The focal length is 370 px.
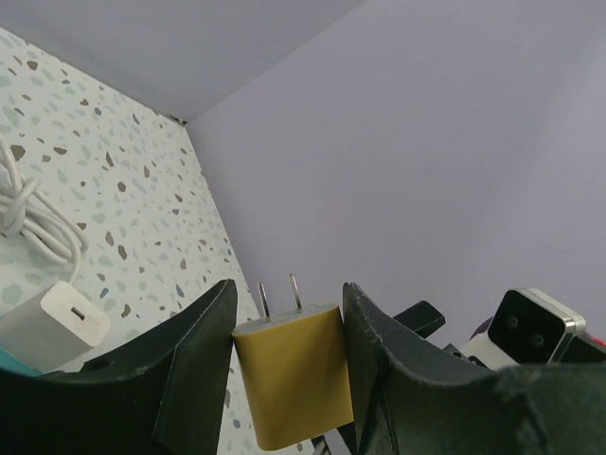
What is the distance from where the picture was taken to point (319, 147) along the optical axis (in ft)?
2.49

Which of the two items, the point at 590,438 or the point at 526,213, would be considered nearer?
the point at 590,438

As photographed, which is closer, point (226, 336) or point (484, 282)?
point (226, 336)

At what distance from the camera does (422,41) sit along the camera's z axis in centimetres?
71.4

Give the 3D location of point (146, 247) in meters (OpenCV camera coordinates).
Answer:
(-0.229, 0.024, 0.518)

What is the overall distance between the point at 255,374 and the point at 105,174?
48.6 centimetres

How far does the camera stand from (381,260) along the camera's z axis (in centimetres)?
69.7

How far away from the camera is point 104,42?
58.6 centimetres

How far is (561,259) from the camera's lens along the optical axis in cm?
60.6

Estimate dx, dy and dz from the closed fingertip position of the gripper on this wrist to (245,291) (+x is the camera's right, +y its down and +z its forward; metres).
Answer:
(-0.115, 0.094, 0.570)

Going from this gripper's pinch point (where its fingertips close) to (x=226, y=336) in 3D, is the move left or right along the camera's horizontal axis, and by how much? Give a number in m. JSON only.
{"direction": "left", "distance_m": 0.020}

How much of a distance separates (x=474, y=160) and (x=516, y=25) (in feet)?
0.85

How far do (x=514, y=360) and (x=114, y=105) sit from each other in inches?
25.91

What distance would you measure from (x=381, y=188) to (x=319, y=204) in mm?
126

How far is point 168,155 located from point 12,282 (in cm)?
40.7

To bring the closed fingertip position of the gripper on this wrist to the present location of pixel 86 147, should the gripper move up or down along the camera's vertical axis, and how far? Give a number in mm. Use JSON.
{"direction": "up", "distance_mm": 139}

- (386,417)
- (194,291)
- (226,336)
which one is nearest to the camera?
(386,417)

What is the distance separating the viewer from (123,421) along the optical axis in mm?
56

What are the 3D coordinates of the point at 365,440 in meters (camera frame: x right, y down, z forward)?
(0.014, 0.053, 0.093)

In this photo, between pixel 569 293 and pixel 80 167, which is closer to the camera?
pixel 80 167

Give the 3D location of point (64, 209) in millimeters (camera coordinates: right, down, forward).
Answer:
(-281, -24, 421)

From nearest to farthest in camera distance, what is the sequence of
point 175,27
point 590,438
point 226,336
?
point 590,438 → point 226,336 → point 175,27

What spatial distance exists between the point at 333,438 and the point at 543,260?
1.624ft

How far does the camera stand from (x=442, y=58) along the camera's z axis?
0.70m

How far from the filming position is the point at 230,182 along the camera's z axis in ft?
2.67

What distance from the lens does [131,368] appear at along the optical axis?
70 mm

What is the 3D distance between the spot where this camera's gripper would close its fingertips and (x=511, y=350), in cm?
17.4
